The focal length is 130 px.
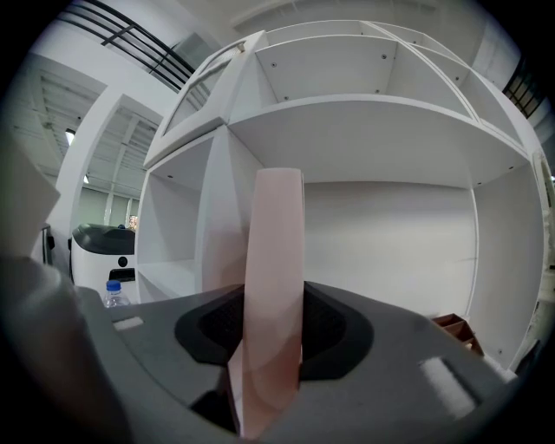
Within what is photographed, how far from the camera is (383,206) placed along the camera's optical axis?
1.000 ft

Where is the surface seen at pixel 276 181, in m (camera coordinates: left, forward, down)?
(0.001, 0.102, -0.030)

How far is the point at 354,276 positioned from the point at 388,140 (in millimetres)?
326

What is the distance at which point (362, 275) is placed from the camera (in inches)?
11.99

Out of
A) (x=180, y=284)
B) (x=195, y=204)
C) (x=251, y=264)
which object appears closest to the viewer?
(x=251, y=264)

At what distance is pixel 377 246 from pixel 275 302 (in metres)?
0.353

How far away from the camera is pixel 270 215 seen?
0.315ft

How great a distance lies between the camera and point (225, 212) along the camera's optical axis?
6.65 inches

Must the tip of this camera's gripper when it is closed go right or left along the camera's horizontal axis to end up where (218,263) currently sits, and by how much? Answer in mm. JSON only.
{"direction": "left", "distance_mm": 67}

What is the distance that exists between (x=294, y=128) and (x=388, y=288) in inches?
17.16

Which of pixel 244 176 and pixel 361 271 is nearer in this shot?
pixel 244 176

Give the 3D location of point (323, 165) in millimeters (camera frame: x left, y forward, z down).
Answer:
(-99, 257, -114)

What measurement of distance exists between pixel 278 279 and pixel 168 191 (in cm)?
39.2

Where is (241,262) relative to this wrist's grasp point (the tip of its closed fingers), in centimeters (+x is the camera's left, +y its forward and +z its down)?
(4.9, 8.9, 1.5)

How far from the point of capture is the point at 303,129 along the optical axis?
164 millimetres

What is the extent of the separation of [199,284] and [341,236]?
343 mm

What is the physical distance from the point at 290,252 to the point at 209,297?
0.058 meters

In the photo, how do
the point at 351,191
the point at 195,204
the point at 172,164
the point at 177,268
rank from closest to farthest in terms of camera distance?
the point at 172,164 → the point at 177,268 → the point at 351,191 → the point at 195,204

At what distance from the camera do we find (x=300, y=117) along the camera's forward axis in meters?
0.143

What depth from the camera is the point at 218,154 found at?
15.3 centimetres

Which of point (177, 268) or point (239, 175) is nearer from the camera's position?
point (239, 175)

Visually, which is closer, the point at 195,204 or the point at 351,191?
the point at 351,191

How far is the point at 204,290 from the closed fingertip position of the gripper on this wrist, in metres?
0.084

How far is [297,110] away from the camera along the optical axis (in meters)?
0.132

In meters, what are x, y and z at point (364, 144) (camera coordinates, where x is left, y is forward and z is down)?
(-0.143, 0.174, -0.122)

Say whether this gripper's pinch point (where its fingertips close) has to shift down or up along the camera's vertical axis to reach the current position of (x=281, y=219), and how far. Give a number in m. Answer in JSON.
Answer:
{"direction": "up", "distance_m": 0.053}

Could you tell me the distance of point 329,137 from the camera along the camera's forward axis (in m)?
0.173
